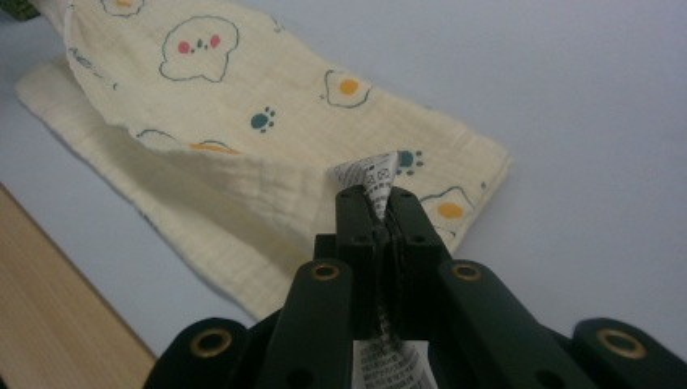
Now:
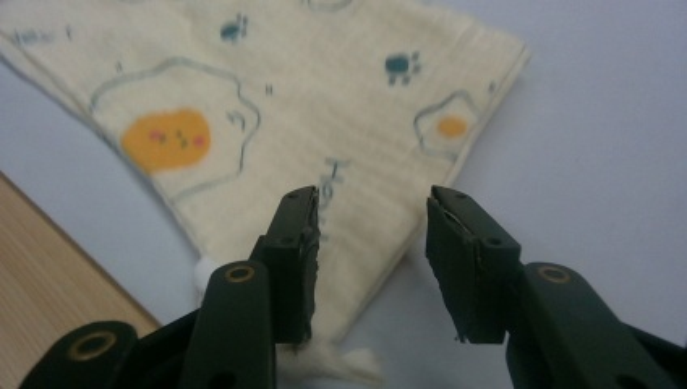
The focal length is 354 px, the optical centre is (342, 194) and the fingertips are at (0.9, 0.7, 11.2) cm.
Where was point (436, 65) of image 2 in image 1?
[436, 163]
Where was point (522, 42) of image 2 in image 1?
[507, 151]
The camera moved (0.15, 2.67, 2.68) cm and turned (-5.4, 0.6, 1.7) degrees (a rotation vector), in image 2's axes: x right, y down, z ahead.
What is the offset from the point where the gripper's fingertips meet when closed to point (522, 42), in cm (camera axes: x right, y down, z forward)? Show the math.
Same point in image 1: (507, 151)
Lens distortion: small
With the camera's turn undone = (507, 151) rotated by (5.4, -0.6, -1.7) degrees = (503, 112)
Disparity in y = 112 - 42 = 70 px
Pixels from centre = 112 - 194 = -82 px
Depth = (focal length * move down - pixels from centre * move ahead) / disparity = (354 * 2.67 - (-82) * 2.68) / 70 = (945.18 - (-219.76)) / 70 = 1164.94 / 70 = 16.6 cm
Right of the camera = (x - centre x) * depth / focal length = (522 - 342) * 16.6 / 354 = 8.4 cm
Down from the camera = (y - centre y) * depth / focal length = (42 - 194) * 16.6 / 354 = -7.1 cm
Offset = (right, down, depth) - fingertips = (8.4, -7.1, 16.6) - (0.9, 0.7, 11.2) = (7.5, -7.8, 5.4) cm
Is that point where the fingertips would close? no
